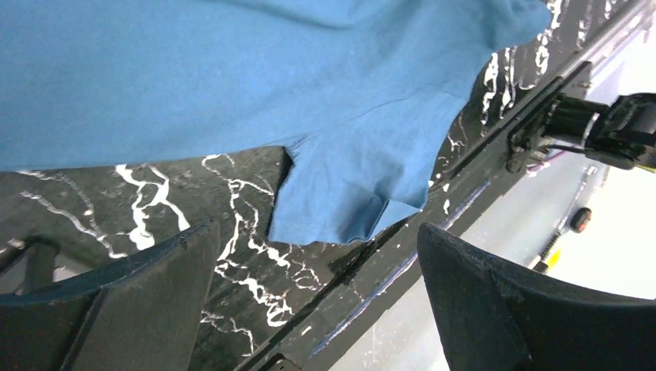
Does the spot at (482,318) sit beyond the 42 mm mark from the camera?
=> yes
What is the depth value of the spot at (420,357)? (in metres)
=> about 0.631 m
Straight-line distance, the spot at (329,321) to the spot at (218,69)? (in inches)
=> about 12.3 in
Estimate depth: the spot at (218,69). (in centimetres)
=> about 20.5 cm
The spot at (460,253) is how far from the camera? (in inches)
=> about 4.1 in
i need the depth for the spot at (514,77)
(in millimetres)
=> about 407 mm
